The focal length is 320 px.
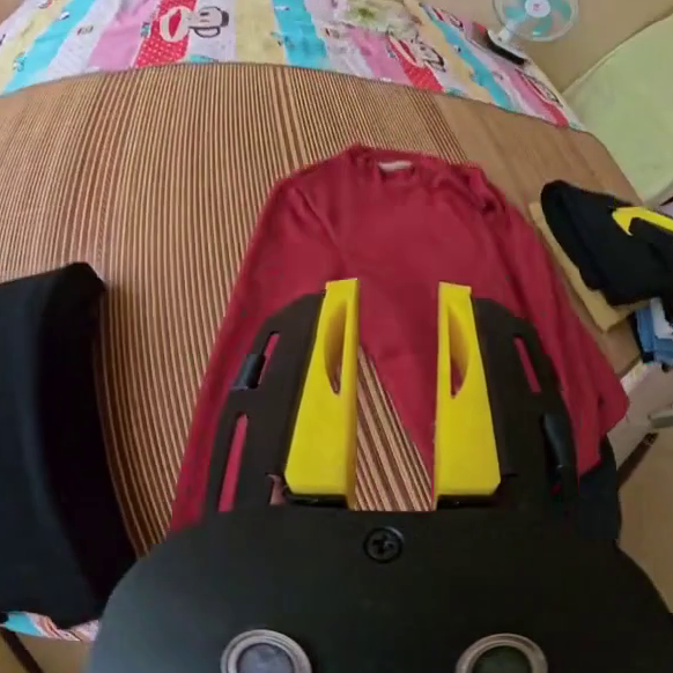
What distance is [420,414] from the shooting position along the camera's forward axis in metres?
0.375

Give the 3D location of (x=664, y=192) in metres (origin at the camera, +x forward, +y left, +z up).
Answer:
(1.105, -1.866, 0.780)

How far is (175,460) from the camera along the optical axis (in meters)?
0.310

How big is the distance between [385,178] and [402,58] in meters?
0.542

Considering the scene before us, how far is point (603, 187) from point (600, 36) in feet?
4.514

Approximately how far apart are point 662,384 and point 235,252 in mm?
2538

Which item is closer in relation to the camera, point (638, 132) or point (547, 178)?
point (547, 178)

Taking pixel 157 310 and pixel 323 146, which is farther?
pixel 323 146

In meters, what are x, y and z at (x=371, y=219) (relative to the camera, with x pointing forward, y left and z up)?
(0.443, -0.047, 0.167)

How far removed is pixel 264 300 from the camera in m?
0.371

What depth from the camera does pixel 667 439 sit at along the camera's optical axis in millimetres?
1101

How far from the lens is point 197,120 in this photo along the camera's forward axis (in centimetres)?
43.1

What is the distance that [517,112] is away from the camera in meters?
0.732

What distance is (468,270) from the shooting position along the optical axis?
0.455 metres

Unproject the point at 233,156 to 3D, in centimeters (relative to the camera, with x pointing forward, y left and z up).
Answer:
(42.9, 16.4, 25.7)

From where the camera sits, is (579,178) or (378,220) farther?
(579,178)

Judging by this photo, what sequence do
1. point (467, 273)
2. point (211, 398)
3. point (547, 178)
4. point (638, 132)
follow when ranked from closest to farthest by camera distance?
point (211, 398)
point (467, 273)
point (547, 178)
point (638, 132)

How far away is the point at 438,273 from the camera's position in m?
0.437

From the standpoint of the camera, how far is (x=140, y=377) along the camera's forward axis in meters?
0.323

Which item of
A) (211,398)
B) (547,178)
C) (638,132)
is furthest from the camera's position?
(638,132)

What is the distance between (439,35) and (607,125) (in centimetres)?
136.7

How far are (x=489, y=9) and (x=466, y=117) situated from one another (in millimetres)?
980

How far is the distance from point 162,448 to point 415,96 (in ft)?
2.675
